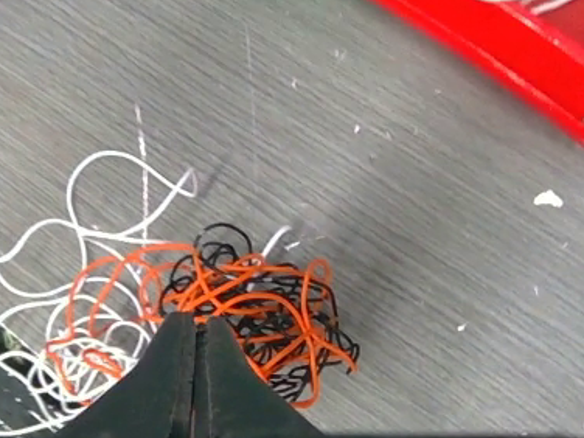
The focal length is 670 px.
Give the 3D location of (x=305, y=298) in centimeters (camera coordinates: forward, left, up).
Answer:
(26.0, -0.4, -3.1)

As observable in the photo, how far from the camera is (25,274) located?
314 mm

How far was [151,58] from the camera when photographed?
0.313m

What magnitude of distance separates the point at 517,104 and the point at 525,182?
0.106 feet

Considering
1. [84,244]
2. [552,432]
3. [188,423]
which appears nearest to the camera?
[188,423]

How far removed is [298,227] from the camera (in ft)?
0.985

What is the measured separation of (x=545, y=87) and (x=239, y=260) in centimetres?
13.7

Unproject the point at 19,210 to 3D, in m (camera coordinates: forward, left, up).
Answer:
(0.316, 0.134, 0.004)

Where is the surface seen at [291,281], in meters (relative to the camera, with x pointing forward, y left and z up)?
(0.262, 0.001, -0.025)

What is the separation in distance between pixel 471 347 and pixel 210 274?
115 mm

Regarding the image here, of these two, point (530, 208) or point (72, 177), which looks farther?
point (72, 177)

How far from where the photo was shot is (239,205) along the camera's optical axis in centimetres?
30.4

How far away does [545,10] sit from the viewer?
0.948ft

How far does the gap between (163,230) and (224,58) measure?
8.4 cm

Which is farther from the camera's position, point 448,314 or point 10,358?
point 10,358

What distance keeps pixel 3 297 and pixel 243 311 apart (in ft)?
0.452

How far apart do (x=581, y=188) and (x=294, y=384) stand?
14.1cm

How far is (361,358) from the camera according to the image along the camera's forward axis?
11.58 inches

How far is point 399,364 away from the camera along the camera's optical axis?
0.958ft

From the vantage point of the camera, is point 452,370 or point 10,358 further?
point 10,358

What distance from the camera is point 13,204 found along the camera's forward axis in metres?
0.317

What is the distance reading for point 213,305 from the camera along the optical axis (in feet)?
0.816

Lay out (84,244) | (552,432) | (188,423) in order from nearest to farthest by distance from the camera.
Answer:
(188,423) → (552,432) → (84,244)
